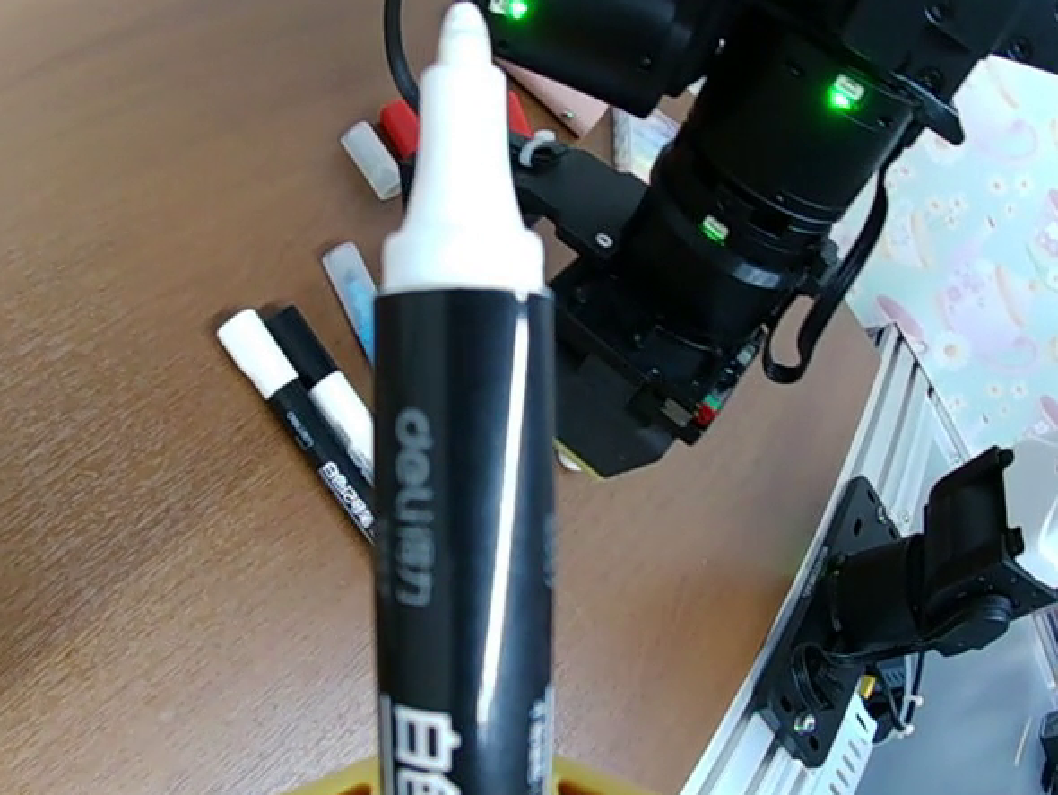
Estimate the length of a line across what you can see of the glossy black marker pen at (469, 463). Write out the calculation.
True size ~ 1.3 cm
Edge pixels: (377, 463), (553, 463)
Size in the image = 553 - 377 = 176 px
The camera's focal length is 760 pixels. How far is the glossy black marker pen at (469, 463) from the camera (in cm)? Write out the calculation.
Depth = focal length * true size / size in the image = 760 * 1.3 / 176 = 5.6 cm
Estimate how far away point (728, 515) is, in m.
0.38
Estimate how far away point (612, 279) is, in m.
0.24
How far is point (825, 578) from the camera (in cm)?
39.2
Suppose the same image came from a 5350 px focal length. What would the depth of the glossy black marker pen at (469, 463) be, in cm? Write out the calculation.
Depth = focal length * true size / size in the image = 5350 * 1.3 / 176 = 39.5 cm
